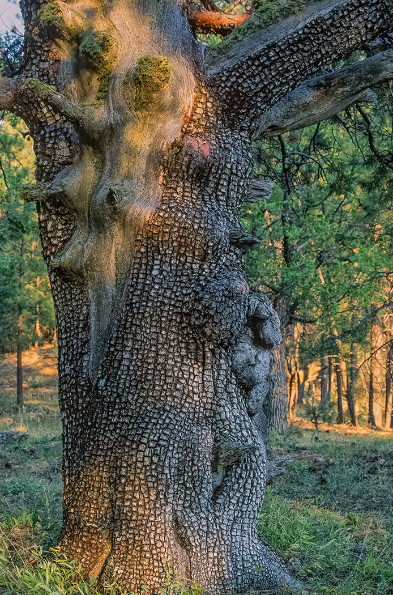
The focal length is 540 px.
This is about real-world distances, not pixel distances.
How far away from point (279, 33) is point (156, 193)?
4.87 ft

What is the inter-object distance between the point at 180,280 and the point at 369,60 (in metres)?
2.29

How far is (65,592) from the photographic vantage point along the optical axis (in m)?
3.21

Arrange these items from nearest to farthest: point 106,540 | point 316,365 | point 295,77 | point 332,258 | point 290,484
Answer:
point 106,540 < point 295,77 < point 290,484 < point 332,258 < point 316,365

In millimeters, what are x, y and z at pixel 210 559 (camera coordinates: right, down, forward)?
(85, 1623, 3370)

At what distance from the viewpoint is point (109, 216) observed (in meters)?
3.66

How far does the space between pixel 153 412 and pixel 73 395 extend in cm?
67

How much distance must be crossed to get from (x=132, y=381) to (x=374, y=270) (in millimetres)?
11230

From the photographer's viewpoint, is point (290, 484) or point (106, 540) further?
point (290, 484)

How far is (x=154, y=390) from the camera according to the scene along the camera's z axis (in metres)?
3.44

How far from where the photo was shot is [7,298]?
21.2m

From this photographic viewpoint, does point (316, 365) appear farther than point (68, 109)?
Yes

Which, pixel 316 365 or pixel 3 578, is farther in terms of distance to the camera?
pixel 316 365

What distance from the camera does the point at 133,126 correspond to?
12.4 feet

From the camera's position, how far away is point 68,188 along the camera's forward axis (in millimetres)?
3827

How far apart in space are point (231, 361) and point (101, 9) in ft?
9.23

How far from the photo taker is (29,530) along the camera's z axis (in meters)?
4.33

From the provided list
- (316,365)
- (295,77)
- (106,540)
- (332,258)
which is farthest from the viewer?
(316,365)

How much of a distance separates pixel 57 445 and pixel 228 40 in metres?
8.39

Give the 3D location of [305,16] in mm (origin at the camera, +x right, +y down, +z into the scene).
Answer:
(785, -2027, 3921)

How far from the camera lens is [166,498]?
3.32 meters

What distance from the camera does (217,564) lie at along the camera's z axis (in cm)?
338

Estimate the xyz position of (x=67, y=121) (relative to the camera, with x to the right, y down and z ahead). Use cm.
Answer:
(-95, -129, 395)
